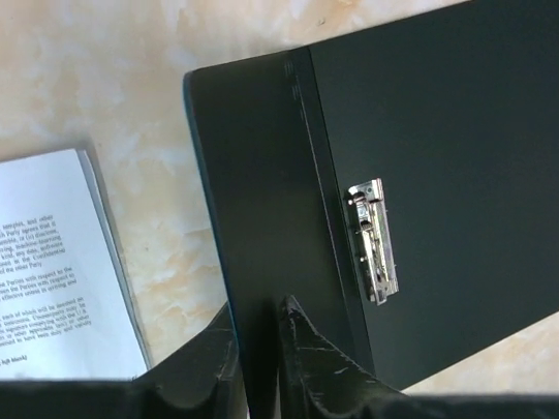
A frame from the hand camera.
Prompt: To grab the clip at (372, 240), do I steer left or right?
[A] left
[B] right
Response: [B] right

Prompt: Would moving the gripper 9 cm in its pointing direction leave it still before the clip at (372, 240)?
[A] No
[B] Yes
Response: [B] Yes

